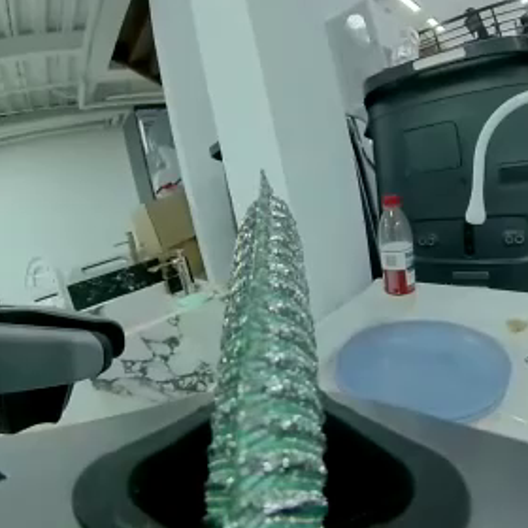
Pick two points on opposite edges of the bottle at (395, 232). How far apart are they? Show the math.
Real span ≈ 19.2 cm
Edge pixels: (392, 194), (400, 294)
Span in pixels = √((400 - 392)² + (294 - 194)²) = 100 px
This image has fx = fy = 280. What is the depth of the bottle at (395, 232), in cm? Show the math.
Distance from the camera = focal length · real span / span in pixels = 280 · 19.2 / 100 = 53.8 cm
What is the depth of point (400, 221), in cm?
50.3
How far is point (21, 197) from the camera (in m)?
2.74
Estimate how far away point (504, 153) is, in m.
0.56
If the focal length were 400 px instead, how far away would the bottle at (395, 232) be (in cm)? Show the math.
Distance from the camera = focal length · real span / span in pixels = 400 · 19.2 / 100 = 76.8 cm
